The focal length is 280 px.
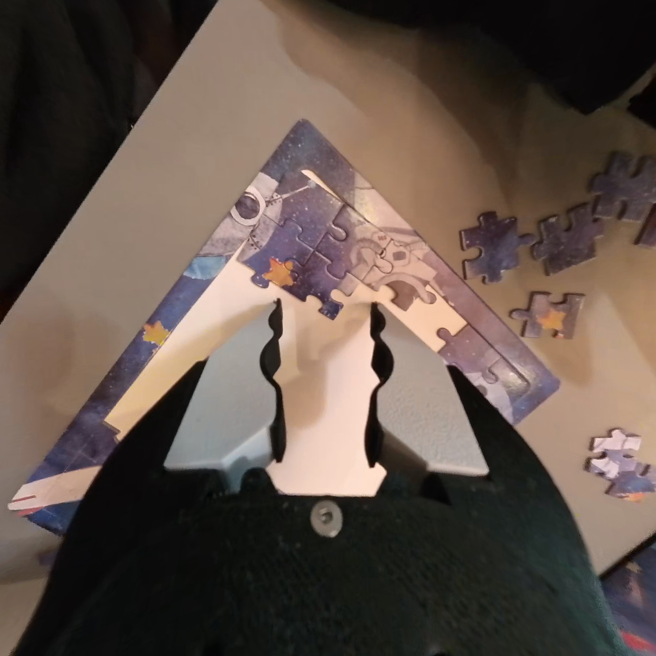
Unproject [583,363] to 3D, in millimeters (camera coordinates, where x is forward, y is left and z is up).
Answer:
(172, -160, -22)

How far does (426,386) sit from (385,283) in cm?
8.3

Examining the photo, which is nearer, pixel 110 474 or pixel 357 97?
pixel 110 474

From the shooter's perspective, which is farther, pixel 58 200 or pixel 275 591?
pixel 58 200

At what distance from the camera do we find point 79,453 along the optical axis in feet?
0.573

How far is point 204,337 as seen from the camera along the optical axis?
15.9cm

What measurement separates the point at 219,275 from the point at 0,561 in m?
0.264

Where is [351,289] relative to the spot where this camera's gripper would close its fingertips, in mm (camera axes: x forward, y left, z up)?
(2, -13, 7)

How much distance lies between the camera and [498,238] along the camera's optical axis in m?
0.150

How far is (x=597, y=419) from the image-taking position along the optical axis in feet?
0.602

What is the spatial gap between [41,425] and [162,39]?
0.876 ft

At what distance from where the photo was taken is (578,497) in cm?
20.0

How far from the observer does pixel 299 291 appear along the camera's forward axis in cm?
15.4

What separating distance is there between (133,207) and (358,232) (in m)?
0.115

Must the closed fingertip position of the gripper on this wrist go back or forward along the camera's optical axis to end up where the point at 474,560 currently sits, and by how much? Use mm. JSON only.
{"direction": "back", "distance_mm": 108}

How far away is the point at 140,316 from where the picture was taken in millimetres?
154

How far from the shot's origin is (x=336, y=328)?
161mm

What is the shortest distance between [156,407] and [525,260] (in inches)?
7.33

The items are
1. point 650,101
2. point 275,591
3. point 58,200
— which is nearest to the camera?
point 275,591

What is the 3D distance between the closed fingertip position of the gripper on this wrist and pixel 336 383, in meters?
0.051

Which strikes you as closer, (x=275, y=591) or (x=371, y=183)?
(x=275, y=591)

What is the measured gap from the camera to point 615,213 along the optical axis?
0.149 m

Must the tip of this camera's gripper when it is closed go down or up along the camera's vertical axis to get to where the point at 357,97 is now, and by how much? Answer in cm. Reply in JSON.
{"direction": "up", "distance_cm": 9.5}

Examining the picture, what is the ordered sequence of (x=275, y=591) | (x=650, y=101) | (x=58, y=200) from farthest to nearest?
(x=58, y=200) > (x=650, y=101) > (x=275, y=591)

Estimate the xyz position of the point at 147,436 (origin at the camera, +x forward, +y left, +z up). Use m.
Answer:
(0.068, 0.045, -0.027)

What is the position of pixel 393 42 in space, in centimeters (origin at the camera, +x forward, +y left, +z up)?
(12.6, -3.0, 13.0)

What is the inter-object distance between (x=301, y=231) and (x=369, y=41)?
3.47 inches
